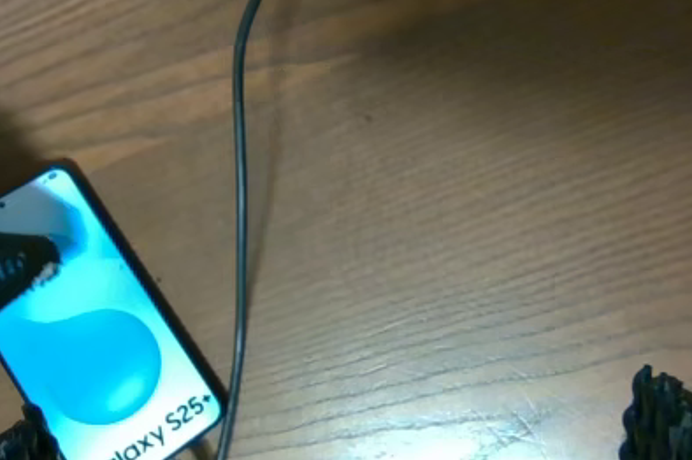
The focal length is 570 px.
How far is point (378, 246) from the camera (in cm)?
26.5
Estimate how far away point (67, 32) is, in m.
0.30
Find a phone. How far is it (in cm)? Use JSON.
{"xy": [97, 352], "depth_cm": 28.7}
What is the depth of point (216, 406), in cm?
27.8
